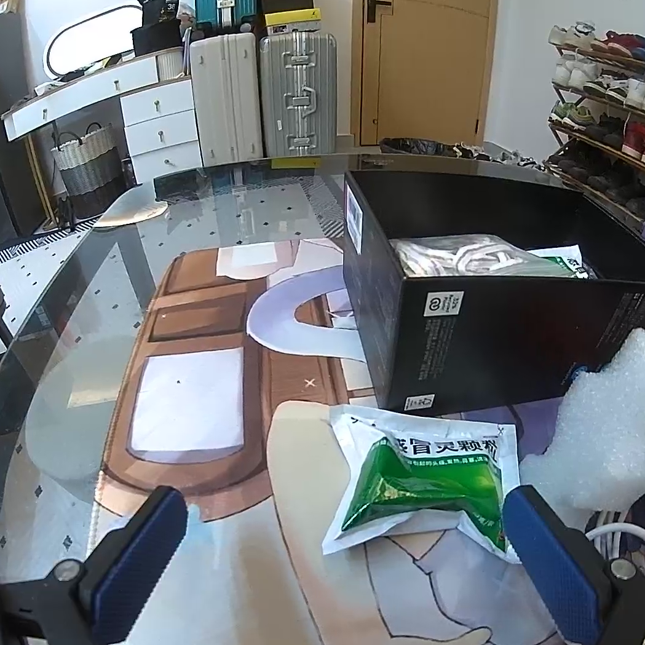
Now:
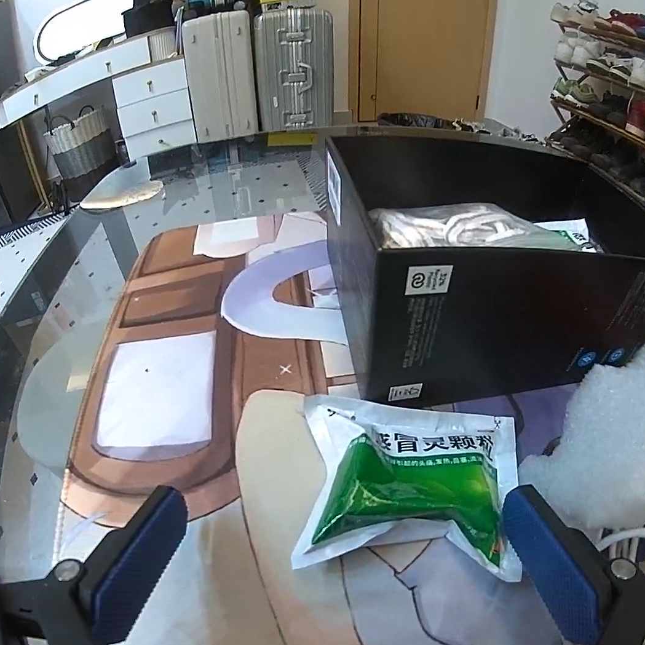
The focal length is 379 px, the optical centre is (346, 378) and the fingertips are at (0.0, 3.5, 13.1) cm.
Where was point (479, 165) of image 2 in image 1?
[482, 197]
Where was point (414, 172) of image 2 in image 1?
[426, 204]
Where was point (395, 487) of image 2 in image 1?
[413, 482]
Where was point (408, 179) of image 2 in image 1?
[421, 211]
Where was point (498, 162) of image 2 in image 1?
[500, 194]
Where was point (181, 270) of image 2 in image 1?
[205, 290]
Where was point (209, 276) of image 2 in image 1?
[233, 297]
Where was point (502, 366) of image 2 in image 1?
[504, 379]
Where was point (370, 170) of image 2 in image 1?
[387, 203]
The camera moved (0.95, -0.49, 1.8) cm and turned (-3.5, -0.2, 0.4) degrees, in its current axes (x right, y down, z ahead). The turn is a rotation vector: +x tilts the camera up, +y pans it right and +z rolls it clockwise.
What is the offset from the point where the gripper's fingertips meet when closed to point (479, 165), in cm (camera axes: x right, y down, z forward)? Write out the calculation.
Match in image 1: (482, 197)
Lens distortion: too large to triangulate
Estimated depth: about 17.9 cm
Right of the camera: about 7.5 cm
Down from the camera: about -12.0 cm
Offset = (right, down, depth) - fingertips = (7.5, -12.0, 17.9) - (0.0, 3.5, 13.1) = (7.5, -15.5, 4.8) cm
Is that point where the fingertips would close? no
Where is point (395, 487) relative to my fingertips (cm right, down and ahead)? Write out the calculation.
Match in image 1: (413, 482)
Lens distortion: small
Without the rotation = (413, 482) rotated by (3.5, 0.2, -0.4) degrees = (414, 457)
Parallax in y = 457 - 487 = -30 px
Pixels from centre = 457 - 378 = 79 px
Depth = (focal length * move down - pixels from centre * move ahead) / parallax = (379 * (-0.49) - 79 * 1.8) / (-30) = (-185.71 - 142.2) / (-30) = -327.91 / (-30) = 10.9 cm
Right of the camera = (x - centre x) * depth / focal length = (395 - 346) * 10.9 / 379 = 1.4 cm
Down from the camera = (y - centre y) * depth / focal length = (487 - 378) * 10.9 / 379 = 3.1 cm
Offset = (right, down, depth) - fingertips = (1.4, 3.1, 10.9) - (0.0, 3.5, 13.1) = (1.4, -0.4, -2.2) cm
Is that point where the fingertips would close? yes
